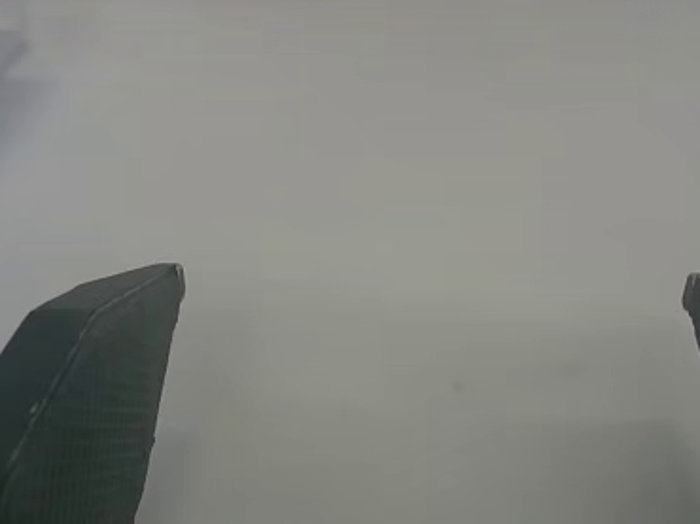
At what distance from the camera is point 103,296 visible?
3.21 inches

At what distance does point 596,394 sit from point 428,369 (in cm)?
2.5

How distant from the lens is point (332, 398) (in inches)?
4.41

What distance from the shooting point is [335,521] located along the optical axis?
0.099 m

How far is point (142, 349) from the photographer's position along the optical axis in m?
0.086

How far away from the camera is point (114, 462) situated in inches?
3.02

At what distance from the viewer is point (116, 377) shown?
0.256ft

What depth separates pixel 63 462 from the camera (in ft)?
0.218

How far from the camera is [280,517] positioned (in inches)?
3.92

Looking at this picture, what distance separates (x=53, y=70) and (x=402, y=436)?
0.135 m

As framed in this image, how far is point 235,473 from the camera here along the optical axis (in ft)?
0.341

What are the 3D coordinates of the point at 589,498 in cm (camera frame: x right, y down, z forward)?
(3.1, 3.1, 9.7)

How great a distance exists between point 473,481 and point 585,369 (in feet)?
0.082

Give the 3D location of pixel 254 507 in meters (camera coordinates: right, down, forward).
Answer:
(-0.013, 0.033, 0.101)

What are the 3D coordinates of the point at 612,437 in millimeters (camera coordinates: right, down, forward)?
(36, 24, 102)
